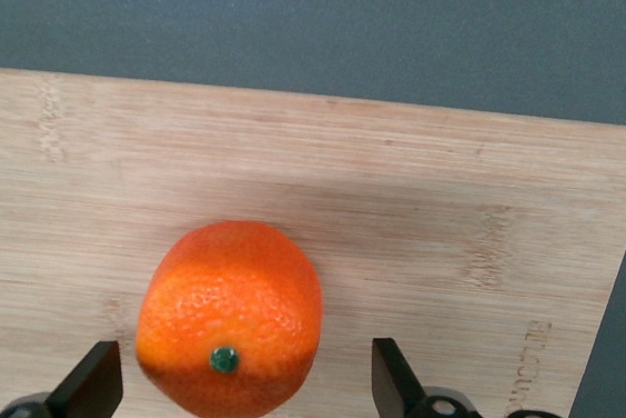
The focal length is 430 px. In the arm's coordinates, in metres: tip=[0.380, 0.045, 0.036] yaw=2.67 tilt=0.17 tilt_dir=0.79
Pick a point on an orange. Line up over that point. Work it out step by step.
Orange: pixel (229, 332)
Where the gripper would land: (248, 367)
Gap right in the image ~ -0.001 m
Gap up in the image ~ 0.031 m
Image right, in the arm's axes = (cos(yaw), sin(yaw)) = (cos(2.67), sin(2.67)) = (-0.891, 0.454)
Image up, in the arm's axes = (-sin(yaw), cos(yaw)) = (-0.454, -0.891)
Move = gap right * image right + gap up * image up = -0.001 * (-0.891, 0.454) + 0.031 * (-0.454, -0.891) = (-0.013, -0.028) m
Goal = tip + move = (0.380, 0.045) + (-0.013, -0.028) = (0.367, 0.017) m
Length of the move = sqrt((-0.013)**2 + (-0.028)**2) = 0.031 m
Lined up before the move (within 0.02 m)? 0.031 >= 0.02, so no
